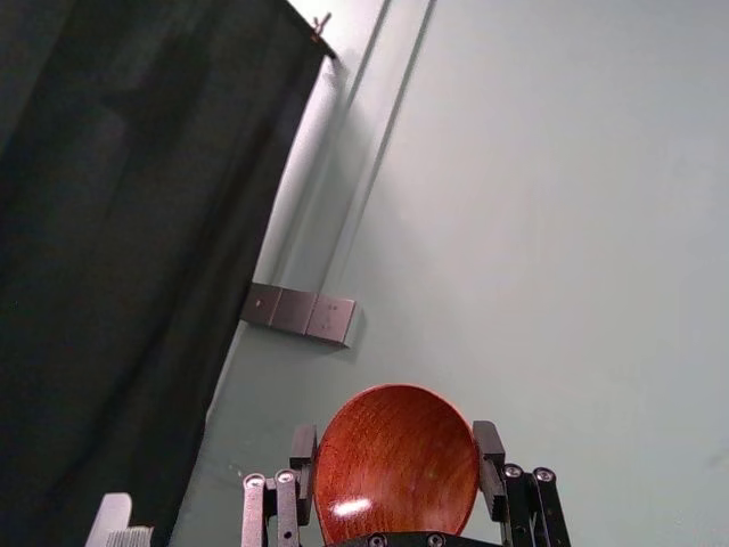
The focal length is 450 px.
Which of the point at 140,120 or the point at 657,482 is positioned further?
the point at 140,120

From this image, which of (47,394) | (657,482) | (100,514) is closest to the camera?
(100,514)

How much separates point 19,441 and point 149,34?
0.733 m

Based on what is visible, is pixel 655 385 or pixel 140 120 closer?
pixel 655 385

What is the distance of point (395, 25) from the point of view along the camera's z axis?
106.0 centimetres

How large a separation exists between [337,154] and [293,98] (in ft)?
0.589

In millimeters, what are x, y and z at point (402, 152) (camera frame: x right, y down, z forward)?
(83, -260, 953)

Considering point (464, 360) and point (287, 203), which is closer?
point (464, 360)

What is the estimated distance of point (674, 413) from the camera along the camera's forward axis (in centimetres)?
65.0

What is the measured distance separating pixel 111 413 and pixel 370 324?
51.3cm

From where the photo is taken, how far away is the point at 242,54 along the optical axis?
94.1 centimetres

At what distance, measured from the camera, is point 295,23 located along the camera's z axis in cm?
104.8

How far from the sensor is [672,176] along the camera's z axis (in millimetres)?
741

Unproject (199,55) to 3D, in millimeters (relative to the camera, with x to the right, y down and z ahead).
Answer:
(-320, -428, 869)

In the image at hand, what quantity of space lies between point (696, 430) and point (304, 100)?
98.7 centimetres

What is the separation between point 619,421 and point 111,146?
935 millimetres

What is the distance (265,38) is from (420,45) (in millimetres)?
347

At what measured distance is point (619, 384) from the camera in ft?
2.252

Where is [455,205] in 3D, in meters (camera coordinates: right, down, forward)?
(0.178, -0.134, 0.872)

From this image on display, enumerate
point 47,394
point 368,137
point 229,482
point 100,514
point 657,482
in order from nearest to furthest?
point 100,514 < point 657,482 < point 47,394 < point 229,482 < point 368,137

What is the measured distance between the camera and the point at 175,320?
88.8 centimetres

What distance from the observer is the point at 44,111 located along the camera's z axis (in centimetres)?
69.2

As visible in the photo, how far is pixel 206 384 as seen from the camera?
93.1 cm
